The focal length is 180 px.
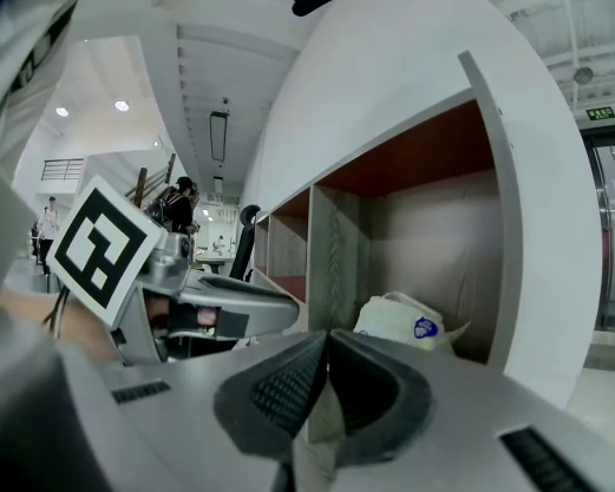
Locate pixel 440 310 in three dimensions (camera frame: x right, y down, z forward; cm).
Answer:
(18.1, 9.1, 19.8)

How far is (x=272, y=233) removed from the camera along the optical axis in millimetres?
561

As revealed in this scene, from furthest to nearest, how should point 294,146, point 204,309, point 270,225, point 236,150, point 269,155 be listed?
point 236,150
point 269,155
point 294,146
point 270,225
point 204,309

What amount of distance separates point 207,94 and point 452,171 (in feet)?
8.61

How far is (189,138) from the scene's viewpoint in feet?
7.92

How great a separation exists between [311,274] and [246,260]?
1021 mm

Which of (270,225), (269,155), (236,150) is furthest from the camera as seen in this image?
(236,150)

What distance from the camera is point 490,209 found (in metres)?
0.14

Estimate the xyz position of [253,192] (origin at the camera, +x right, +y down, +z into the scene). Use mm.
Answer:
(-661, -637, 2080)

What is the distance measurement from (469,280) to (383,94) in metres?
0.40

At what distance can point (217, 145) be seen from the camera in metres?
2.17

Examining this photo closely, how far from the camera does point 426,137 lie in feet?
0.41

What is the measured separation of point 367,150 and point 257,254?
754mm

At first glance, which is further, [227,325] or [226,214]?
[226,214]

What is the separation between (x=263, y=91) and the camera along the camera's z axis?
161.3 centimetres

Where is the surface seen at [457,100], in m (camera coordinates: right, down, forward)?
(0.103, -0.103, 0.078)

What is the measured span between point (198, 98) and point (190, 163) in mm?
1781

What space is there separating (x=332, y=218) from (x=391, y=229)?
0.348 ft

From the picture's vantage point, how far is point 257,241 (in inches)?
33.33

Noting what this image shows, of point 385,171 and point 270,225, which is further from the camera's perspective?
point 270,225

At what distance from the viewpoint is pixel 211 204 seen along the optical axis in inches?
195.18

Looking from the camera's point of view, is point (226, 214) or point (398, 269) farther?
point (226, 214)

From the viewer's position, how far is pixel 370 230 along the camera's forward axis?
1.092ft
